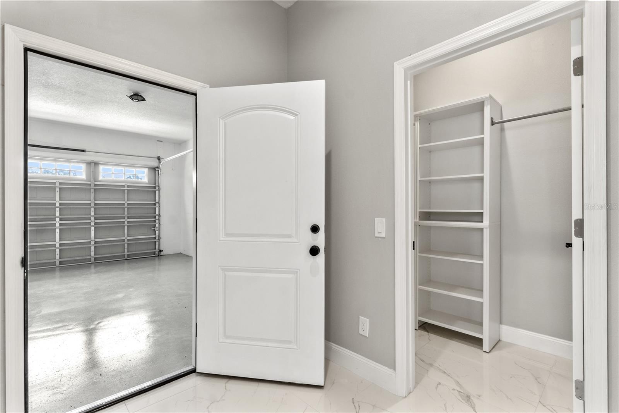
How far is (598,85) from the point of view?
45.4 inches

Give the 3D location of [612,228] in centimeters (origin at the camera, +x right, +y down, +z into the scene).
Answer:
(119, 9, 114)

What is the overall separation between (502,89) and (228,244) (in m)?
2.72

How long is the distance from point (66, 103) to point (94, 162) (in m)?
2.01

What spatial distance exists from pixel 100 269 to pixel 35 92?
132 inches

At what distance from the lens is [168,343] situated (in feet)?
8.64

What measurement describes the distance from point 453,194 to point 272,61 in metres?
2.12

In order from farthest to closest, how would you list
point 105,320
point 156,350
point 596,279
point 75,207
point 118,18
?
point 75,207, point 105,320, point 156,350, point 118,18, point 596,279

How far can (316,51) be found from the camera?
7.74 feet

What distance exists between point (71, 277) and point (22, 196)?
488 cm

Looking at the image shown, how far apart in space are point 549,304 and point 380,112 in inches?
82.8

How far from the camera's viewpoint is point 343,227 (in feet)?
7.16

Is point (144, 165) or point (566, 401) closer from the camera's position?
point (566, 401)

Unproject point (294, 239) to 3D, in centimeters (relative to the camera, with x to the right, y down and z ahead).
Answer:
(-10, 22, 196)

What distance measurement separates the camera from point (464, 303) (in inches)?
111

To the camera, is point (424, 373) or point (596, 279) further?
point (424, 373)

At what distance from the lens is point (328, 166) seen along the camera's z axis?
228 cm

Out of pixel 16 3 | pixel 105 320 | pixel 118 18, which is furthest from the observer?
pixel 105 320

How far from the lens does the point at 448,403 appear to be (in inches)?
68.4

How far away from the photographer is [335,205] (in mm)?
2242

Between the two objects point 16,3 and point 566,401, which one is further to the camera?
point 566,401

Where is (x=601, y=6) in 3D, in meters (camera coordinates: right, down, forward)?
(1.15, -0.79, 1.15)

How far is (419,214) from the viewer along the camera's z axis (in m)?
3.02
